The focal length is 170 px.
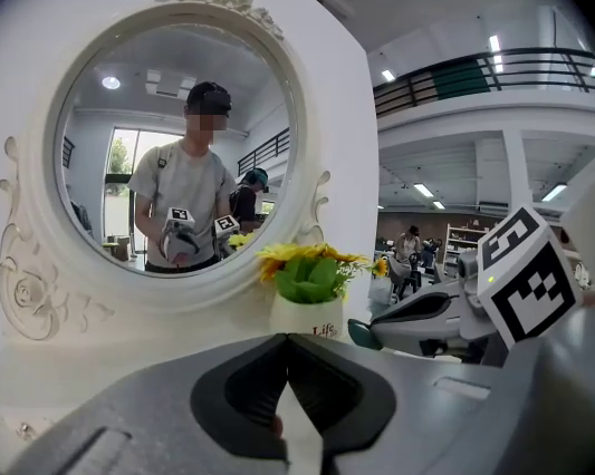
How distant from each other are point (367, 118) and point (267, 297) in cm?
73.0

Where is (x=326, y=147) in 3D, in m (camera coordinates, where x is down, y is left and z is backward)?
(-0.222, -0.073, -0.392)

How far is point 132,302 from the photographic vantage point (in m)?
0.163

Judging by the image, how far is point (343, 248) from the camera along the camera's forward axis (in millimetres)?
476

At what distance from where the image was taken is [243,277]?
10.56 inches

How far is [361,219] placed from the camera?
0.547 metres

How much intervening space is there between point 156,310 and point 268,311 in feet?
0.678

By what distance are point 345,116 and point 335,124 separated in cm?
8.4

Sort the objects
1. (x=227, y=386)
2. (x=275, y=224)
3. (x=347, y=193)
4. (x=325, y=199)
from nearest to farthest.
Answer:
(x=227, y=386)
(x=275, y=224)
(x=325, y=199)
(x=347, y=193)

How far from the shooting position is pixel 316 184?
0.363 meters

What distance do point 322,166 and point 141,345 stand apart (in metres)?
0.487

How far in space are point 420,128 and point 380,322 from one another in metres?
2.816

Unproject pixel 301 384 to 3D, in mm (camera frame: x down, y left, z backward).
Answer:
(83, -4, -76)

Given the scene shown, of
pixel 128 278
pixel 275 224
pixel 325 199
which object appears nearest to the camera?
pixel 128 278

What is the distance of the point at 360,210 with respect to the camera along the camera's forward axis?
53.7 centimetres

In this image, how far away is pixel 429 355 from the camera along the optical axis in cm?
10.6

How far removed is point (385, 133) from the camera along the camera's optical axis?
7.447ft

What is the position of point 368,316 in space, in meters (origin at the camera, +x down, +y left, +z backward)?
(0.180, -0.169, -0.354)

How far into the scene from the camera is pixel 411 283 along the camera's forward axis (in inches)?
64.61

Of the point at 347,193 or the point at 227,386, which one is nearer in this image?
the point at 227,386

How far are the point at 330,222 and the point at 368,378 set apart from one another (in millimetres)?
389

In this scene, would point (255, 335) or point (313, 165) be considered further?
point (313, 165)

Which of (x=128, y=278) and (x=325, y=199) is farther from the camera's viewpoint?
(x=325, y=199)
